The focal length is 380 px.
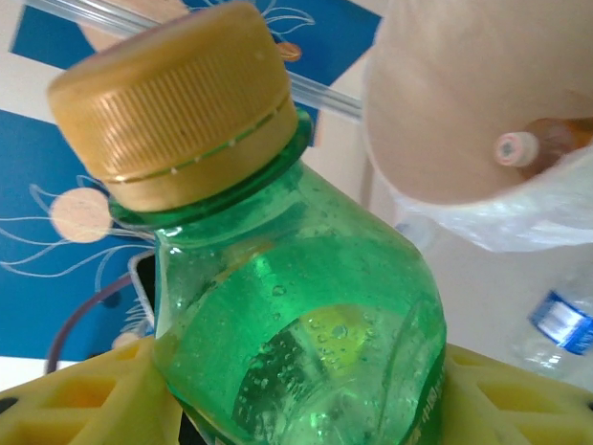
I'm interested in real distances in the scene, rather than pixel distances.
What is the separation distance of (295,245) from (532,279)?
0.49 m

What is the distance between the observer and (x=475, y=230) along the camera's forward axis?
0.21 metres

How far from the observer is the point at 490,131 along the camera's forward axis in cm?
36.1

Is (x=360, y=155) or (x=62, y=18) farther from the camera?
(x=360, y=155)

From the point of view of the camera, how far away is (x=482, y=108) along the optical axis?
358mm

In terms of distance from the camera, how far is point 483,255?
535 millimetres

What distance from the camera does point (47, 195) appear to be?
0.67m

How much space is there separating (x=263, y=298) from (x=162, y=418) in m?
0.04

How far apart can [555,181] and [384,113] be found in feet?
0.62

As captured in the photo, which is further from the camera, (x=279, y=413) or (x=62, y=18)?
(x=62, y=18)

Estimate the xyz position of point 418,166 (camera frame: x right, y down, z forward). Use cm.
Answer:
(10.0, -4.5, 30.7)

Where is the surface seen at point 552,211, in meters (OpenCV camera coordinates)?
(0.117, -0.005, 0.169)

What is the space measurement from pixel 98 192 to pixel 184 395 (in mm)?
731

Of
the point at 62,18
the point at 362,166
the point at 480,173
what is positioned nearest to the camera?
the point at 480,173

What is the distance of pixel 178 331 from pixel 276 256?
0.075 ft

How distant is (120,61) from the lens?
0.05m

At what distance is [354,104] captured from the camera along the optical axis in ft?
3.03

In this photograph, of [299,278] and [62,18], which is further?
[62,18]

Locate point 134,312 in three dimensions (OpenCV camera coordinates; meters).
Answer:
(-0.304, 0.169, 0.702)

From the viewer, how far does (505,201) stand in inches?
6.83

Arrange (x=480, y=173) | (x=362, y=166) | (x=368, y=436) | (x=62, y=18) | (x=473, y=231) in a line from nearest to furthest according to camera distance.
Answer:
(x=368, y=436) < (x=473, y=231) < (x=480, y=173) < (x=62, y=18) < (x=362, y=166)

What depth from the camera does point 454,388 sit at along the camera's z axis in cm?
7.1

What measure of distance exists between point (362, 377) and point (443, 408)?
0.99 inches
